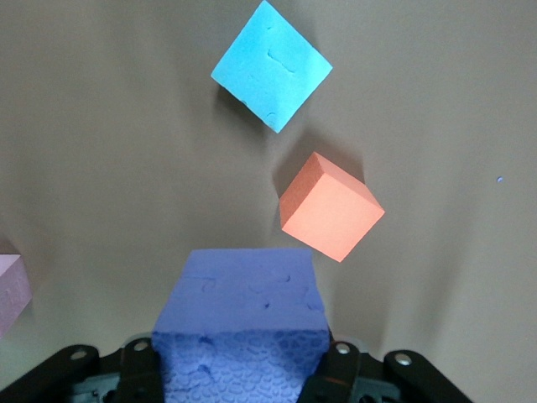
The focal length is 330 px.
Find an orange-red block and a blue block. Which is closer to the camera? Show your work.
Orange-red block: at (331, 207), depth ≈ 25.9 cm
Blue block: at (271, 65), depth ≈ 21.6 cm
Depths: 21.6 < 25.9
Answer: blue block
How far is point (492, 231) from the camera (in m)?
0.336
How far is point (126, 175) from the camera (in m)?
0.311
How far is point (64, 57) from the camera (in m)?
0.267
